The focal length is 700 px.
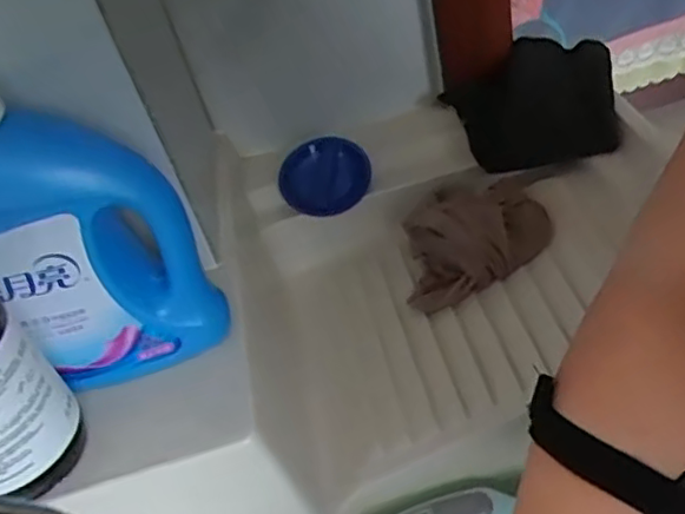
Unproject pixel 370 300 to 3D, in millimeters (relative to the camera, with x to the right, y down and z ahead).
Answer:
(28, 42, 683)

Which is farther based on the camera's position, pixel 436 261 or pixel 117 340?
pixel 436 261

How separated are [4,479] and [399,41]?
2.753 feet

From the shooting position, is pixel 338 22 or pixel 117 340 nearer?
pixel 117 340

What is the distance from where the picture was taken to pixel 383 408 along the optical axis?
2.255 feet

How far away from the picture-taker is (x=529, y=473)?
13.55 inches

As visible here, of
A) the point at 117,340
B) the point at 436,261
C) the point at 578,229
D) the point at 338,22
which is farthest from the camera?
the point at 338,22

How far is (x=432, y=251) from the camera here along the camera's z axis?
590 mm

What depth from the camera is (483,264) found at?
55.6cm

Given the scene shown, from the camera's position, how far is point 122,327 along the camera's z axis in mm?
429

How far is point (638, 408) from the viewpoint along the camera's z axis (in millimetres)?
309

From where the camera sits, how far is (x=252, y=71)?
80.4 cm

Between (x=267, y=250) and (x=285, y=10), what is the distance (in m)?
0.26

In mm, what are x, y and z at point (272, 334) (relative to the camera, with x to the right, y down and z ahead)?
(-67, 74, 678)

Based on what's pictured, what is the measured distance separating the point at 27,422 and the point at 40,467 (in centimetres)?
3.2

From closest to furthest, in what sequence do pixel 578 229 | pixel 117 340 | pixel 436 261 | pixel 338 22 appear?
pixel 117 340 → pixel 436 261 → pixel 578 229 → pixel 338 22

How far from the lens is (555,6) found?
166.3 centimetres

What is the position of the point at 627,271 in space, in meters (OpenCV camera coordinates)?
(0.130, 0.007, 0.315)

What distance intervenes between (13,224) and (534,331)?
0.45 meters

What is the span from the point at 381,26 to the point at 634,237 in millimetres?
735

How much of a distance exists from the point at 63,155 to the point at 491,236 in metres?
0.33

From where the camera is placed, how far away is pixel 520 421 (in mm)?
487
